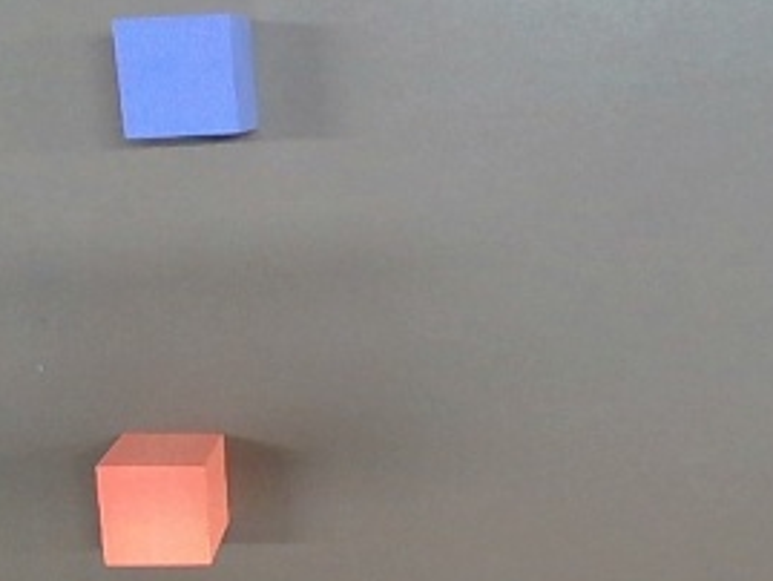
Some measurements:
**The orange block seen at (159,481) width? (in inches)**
about 2.8 in

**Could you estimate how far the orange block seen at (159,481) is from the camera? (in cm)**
about 62.8 cm

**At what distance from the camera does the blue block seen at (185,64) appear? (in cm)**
about 56.6 cm

